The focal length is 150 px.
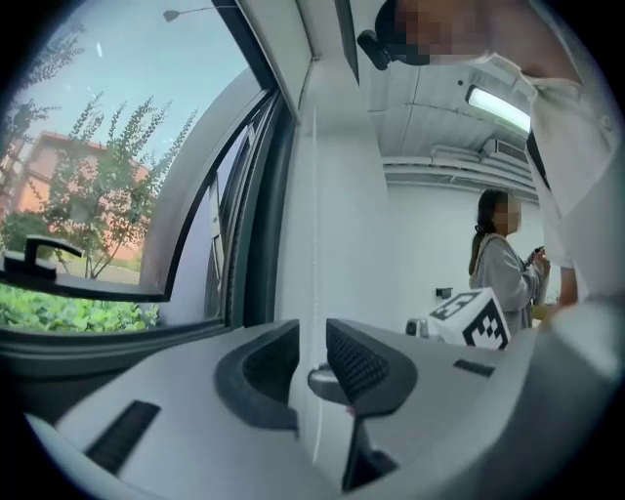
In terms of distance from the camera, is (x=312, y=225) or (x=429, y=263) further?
(x=429, y=263)

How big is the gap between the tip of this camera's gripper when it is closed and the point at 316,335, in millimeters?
179

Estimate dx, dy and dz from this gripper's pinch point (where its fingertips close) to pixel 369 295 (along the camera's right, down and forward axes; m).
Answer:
(0.093, 0.030, 0.134)

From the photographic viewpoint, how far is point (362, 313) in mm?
239

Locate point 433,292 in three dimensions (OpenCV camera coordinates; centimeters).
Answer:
(148.1, 54.5, 146.5)

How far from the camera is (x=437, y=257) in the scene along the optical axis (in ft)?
5.098

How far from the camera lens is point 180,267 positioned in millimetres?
310

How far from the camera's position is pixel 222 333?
0.608 ft

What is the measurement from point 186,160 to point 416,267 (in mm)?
2142

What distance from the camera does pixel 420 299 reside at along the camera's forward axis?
1.490 meters

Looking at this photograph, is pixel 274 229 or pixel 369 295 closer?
pixel 369 295

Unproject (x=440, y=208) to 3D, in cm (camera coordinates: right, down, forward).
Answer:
(183.2, -56.9, 166.3)

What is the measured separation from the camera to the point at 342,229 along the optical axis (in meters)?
0.283

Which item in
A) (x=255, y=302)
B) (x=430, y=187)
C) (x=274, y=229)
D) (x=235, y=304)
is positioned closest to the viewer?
(x=235, y=304)

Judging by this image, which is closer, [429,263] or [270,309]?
[270,309]

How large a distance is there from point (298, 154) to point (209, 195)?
0.840ft

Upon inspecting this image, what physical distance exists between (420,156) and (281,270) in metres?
2.247

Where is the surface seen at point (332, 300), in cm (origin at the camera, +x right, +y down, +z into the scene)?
(3.7, 9.6, 25.9)

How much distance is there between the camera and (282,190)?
0.321 m

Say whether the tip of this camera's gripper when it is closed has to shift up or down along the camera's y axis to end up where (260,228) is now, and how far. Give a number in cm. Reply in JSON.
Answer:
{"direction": "up", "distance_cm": 9.5}

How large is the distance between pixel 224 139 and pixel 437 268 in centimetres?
226.9

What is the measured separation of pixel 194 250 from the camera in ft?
1.032

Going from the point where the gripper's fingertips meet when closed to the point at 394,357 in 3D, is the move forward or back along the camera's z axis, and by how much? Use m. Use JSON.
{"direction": "back", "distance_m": 0.065}

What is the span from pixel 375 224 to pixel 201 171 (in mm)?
449

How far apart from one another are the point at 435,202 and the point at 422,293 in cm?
129.8

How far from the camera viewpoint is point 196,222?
32.6 cm

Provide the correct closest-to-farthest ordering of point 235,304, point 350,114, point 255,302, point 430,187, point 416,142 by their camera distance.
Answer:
point 235,304
point 255,302
point 350,114
point 416,142
point 430,187
